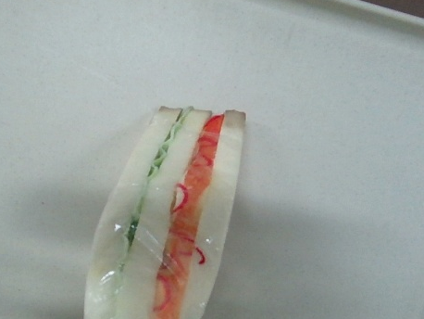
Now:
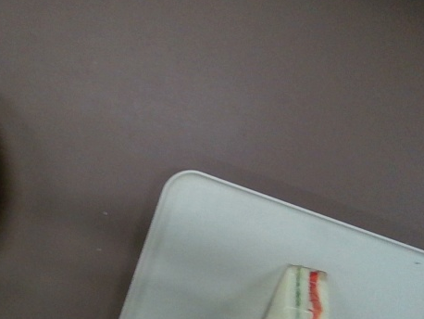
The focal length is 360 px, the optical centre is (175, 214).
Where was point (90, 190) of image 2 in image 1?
out of view
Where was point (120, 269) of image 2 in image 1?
out of view
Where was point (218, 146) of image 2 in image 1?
out of view
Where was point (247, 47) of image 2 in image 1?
out of view
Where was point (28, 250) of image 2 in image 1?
out of view
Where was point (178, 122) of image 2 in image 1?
out of view
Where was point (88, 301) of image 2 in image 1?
out of view
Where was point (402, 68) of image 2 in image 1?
out of view
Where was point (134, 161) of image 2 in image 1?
out of view
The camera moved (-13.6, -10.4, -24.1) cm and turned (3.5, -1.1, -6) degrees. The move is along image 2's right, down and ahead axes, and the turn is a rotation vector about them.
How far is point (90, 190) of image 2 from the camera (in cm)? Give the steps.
In image 1: out of view, so can't triangulate
Depth ≈ 42.4 cm
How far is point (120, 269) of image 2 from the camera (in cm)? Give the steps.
In image 1: out of view, so can't triangulate
Depth ≈ 43.9 cm
